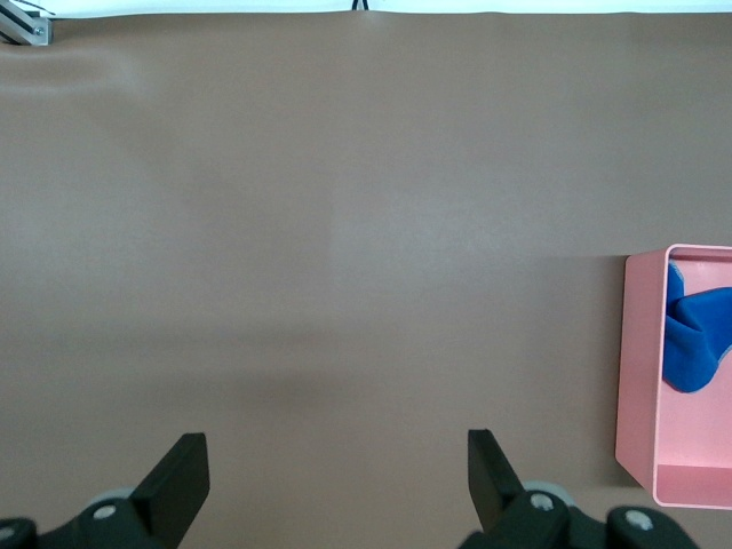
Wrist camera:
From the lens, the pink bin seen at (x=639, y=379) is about twenty-three inches away.
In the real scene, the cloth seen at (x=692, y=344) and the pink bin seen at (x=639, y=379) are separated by three inches, point to point.
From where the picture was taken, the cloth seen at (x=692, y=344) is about twenty-three inches away.
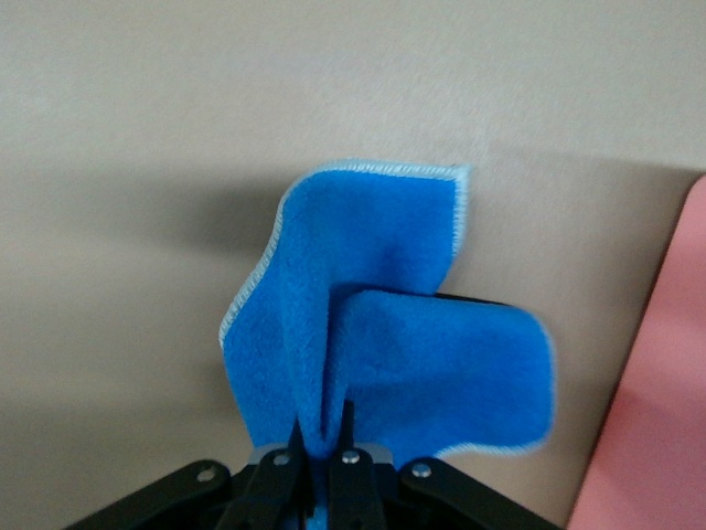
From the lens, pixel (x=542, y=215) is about eight inches away.
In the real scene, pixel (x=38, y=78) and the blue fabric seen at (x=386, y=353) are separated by seven inches, point to point.
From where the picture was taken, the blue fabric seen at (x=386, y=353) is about seven inches away.
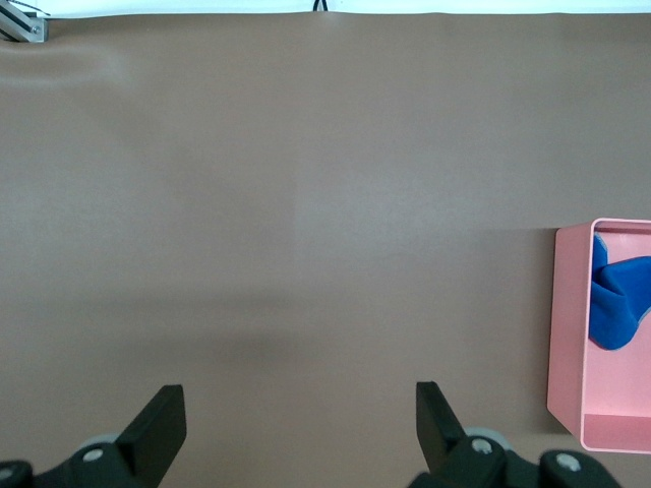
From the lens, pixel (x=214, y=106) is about twenty-five inches away.
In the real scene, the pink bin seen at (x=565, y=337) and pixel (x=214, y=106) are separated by twenty-six inches, point to point.
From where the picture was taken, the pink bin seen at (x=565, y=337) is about twenty-three inches away.
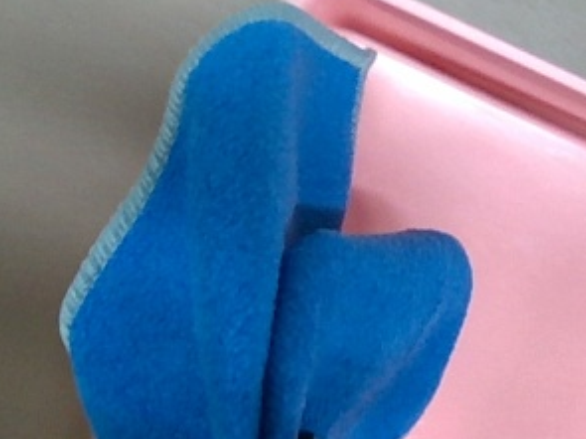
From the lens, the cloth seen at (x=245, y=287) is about five inches away.
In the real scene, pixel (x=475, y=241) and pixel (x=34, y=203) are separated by eight inches, point to point.
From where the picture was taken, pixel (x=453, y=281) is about seven inches away.
